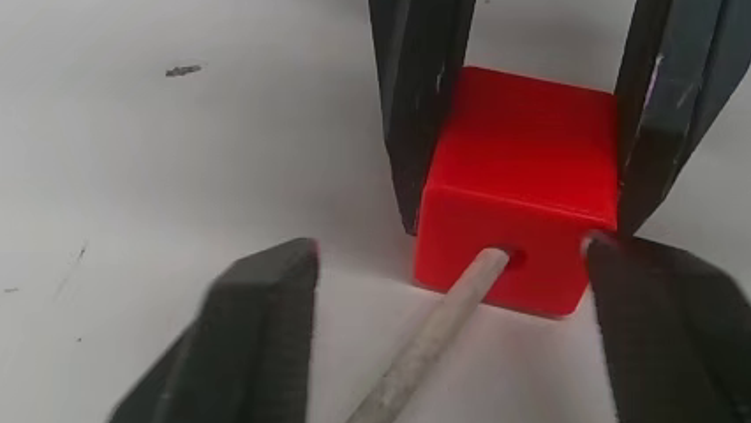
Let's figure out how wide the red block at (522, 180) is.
2.8 centimeters

